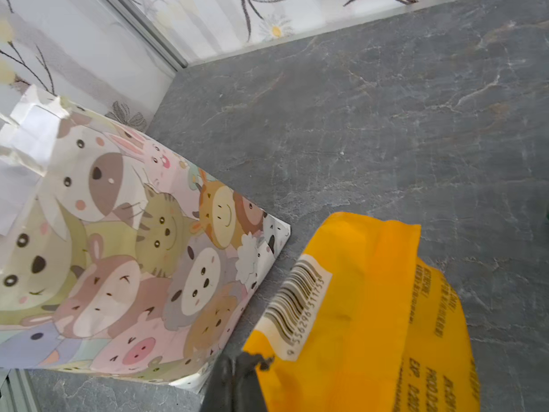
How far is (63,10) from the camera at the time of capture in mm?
553

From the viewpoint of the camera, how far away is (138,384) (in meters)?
0.389

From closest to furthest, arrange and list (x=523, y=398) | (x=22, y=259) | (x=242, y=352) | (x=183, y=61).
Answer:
(x=242, y=352), (x=22, y=259), (x=523, y=398), (x=183, y=61)

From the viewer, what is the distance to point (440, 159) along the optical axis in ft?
1.020

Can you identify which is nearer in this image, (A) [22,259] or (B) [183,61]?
(A) [22,259]

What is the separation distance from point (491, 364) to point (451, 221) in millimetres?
103

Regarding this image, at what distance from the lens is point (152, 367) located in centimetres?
22.9

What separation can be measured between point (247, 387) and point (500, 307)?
23.7cm

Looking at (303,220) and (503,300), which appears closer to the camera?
(503,300)

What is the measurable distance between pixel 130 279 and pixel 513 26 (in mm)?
408

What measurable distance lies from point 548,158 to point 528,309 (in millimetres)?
114

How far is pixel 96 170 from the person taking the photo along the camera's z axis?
0.151 m

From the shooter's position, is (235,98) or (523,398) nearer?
(523,398)

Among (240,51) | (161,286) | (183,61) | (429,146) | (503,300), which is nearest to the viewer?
(161,286)

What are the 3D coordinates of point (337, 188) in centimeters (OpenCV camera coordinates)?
(6.8, -1.9, 35.5)

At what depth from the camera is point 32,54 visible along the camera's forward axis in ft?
1.732

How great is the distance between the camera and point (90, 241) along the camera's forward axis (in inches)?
5.73

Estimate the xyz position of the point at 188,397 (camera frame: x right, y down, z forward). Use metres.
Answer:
(-0.021, 0.044, 0.073)

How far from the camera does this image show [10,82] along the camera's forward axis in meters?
0.509

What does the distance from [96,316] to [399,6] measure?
0.508 m

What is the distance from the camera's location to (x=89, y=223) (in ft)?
0.478

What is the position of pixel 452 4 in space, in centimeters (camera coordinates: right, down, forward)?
(20.1, -21.8, 37.8)

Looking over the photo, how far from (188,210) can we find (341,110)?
0.259 m
